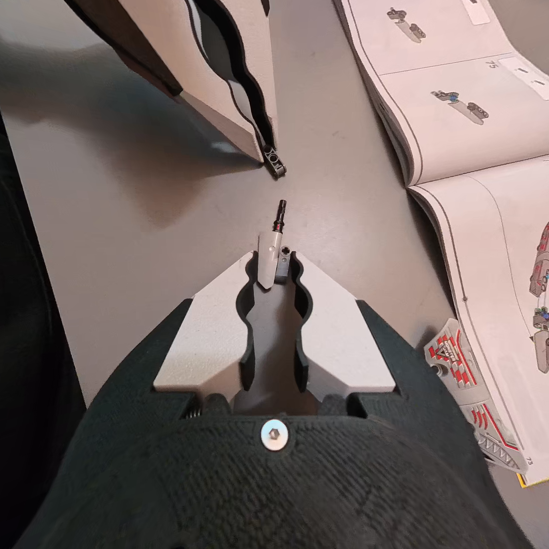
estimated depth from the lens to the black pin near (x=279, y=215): 156 millimetres
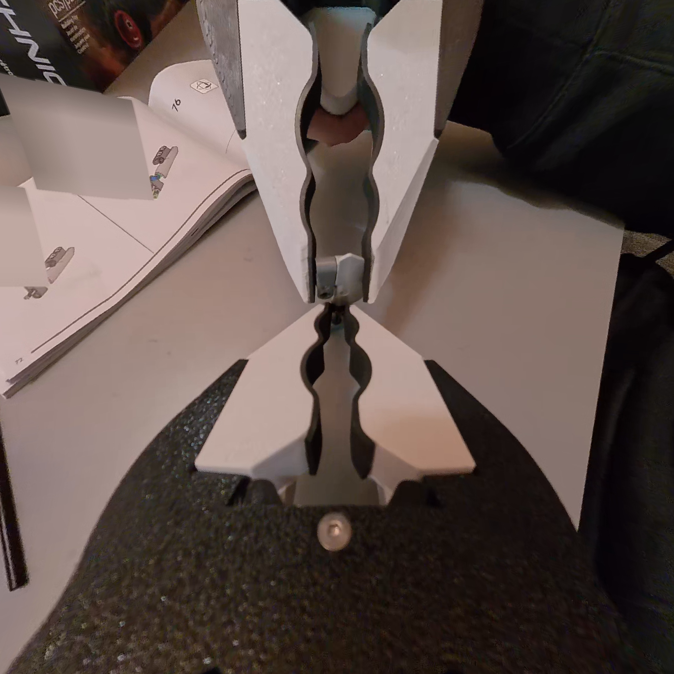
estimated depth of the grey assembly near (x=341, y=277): 115 millimetres
